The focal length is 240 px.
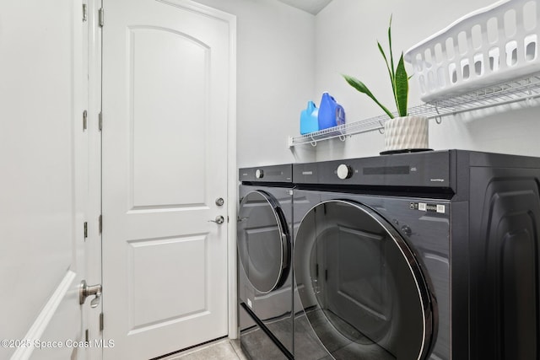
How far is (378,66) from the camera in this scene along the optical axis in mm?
1683

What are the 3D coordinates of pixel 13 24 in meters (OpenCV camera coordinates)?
(-0.35, -0.21, 0.33)

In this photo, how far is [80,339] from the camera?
0.74 m

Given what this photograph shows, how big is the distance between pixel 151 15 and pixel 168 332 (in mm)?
2146

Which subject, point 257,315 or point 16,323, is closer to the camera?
point 16,323

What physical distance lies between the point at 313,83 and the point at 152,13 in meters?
1.38

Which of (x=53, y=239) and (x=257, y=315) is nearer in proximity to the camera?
(x=53, y=239)

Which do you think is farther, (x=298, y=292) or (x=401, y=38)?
(x=401, y=38)

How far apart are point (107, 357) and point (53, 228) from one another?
1546 millimetres

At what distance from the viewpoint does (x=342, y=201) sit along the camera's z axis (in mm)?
840

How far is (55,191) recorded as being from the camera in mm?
500

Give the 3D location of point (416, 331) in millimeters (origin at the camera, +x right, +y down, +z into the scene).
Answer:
(380, 394, 635)

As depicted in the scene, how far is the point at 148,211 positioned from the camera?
164cm

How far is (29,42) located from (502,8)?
4.27 ft

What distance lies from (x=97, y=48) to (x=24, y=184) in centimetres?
154

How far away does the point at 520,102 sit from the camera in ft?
3.46

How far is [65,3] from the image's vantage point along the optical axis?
1.89 feet

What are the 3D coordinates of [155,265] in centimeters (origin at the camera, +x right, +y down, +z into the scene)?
(-77, 57, 165)

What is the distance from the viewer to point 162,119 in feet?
5.51

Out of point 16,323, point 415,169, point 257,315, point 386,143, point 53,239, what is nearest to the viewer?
point 16,323

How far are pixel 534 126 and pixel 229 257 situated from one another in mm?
1849

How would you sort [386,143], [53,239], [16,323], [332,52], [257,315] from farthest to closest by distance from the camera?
[332,52]
[257,315]
[386,143]
[53,239]
[16,323]

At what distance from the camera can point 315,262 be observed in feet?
3.25
